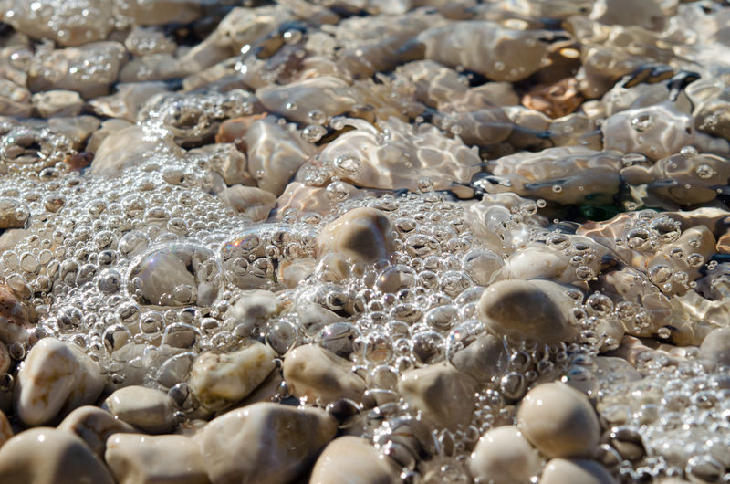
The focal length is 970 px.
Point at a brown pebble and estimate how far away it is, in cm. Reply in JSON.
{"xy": [554, 98], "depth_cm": 51.0}
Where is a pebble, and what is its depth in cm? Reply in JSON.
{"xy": [527, 310], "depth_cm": 35.1}
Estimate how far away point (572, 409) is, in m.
0.324
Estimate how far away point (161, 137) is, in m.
0.488
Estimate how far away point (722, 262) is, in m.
0.403
